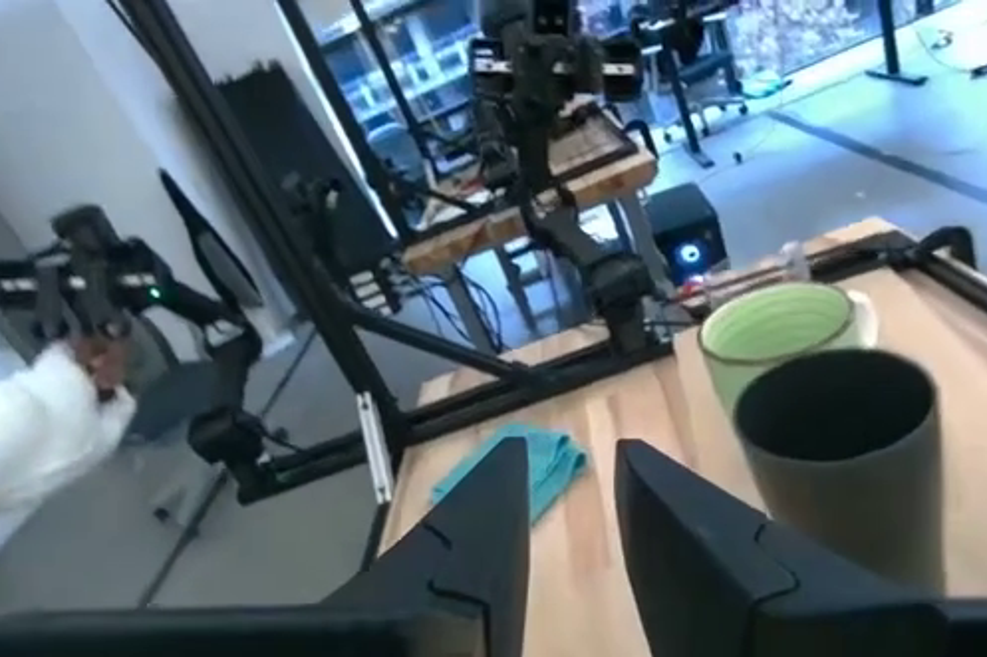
the black cup at [837, 467] L-R distance from jaws: right: 10.0 centimeters
Hand cam up/down from the gripper's centerline for the black cup at [837, 467]: down
lens-to-black cup at [837, 467] distance: 22.9 centimeters
